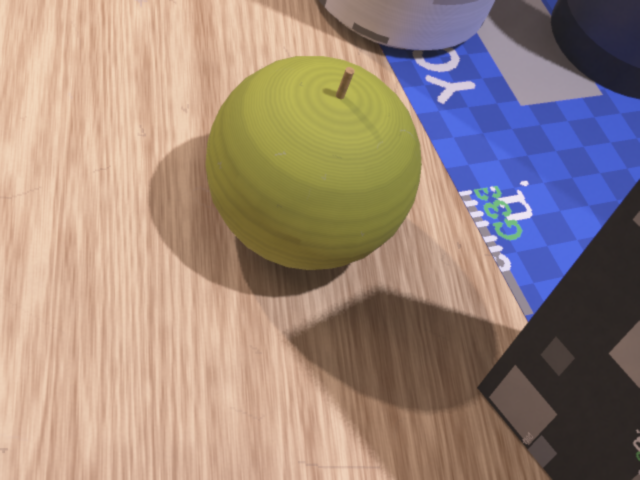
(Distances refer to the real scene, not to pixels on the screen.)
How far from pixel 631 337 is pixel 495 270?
92 millimetres

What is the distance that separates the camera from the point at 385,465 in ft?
0.999

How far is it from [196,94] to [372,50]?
2.90 inches

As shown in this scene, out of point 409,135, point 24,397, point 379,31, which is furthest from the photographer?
point 379,31

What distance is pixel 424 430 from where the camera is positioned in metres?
0.314

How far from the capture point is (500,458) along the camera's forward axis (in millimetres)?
315

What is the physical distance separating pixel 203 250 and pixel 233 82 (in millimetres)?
73

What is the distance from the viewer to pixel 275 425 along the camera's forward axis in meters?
0.303

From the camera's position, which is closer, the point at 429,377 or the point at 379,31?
the point at 429,377

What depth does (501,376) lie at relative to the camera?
315 millimetres

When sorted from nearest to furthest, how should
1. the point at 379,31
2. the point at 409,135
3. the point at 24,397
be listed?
the point at 24,397 < the point at 409,135 < the point at 379,31

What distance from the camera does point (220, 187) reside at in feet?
1.010

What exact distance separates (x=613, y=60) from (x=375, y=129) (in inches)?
6.09

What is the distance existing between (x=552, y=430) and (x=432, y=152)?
0.379ft

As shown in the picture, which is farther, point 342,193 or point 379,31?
point 379,31

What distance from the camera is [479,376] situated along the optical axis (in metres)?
0.330

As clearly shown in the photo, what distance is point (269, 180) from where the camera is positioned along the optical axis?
0.295m

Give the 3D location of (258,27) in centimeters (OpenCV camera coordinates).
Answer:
(-2.2, -7.7, 39.5)

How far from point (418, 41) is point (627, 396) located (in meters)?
0.169

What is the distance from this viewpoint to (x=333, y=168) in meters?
0.293

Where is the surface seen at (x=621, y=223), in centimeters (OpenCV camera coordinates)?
(7.1, -0.4, 25.6)

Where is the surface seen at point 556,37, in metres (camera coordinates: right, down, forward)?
(0.094, -0.080, 0.433)
